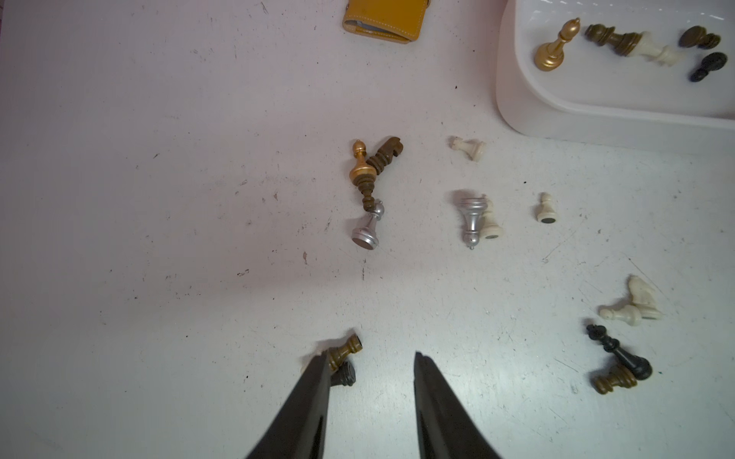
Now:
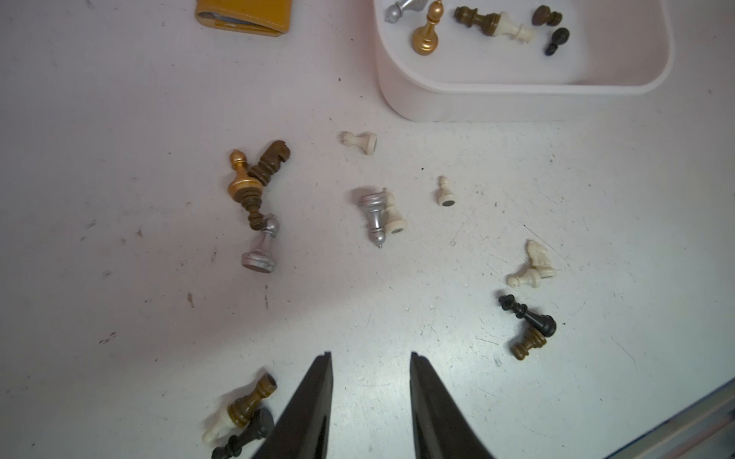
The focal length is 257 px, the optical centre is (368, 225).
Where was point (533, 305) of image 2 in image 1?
[625, 342]
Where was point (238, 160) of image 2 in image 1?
[359, 149]
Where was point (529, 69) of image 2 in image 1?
[666, 95]
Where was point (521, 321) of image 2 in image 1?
[609, 356]
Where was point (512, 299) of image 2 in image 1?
[602, 331]
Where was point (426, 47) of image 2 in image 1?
[550, 63]
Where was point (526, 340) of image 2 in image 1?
[611, 376]
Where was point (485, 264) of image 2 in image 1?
[577, 288]
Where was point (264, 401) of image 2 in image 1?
[350, 356]
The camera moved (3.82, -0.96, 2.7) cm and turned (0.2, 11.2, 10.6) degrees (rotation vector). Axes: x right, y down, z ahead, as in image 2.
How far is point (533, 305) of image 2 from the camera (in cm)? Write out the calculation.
In image 1: (625, 342)
Lens distortion: small, but non-square pixels can throw off triangulation
Depth by eye ~ 22.8 cm
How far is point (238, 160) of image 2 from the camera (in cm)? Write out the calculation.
In image 1: (359, 149)
Lens distortion: small
Without the rotation = (359, 149) rotated by (-0.2, -11.2, -10.6) degrees = (294, 155)
Shift in x = 294 - 238 = 56 px
Pixels from centre = 294 - 368 = -74 px
Depth = (focal length * move right - pixels from centre * move ahead) / shift = (257 * 3.82 - (-74) * 2.7) / 56 = (981.74 - (-199.8)) / 56 = 1181.54 / 56 = 21.1 cm
